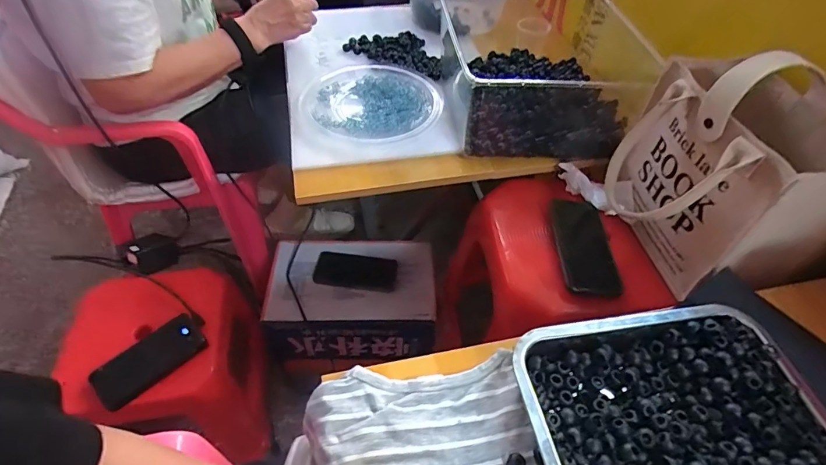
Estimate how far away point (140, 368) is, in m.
0.68
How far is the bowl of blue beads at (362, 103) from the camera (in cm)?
77.7
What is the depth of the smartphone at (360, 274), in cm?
94.1
